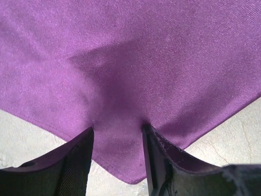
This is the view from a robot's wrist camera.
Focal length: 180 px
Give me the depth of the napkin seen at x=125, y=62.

11.4 cm.

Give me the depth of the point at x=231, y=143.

15.6 cm.

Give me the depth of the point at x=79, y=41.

10.7 cm.

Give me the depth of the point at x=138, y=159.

17.2 cm.

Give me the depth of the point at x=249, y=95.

12.1 cm.

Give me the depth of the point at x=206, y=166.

7.0 cm.

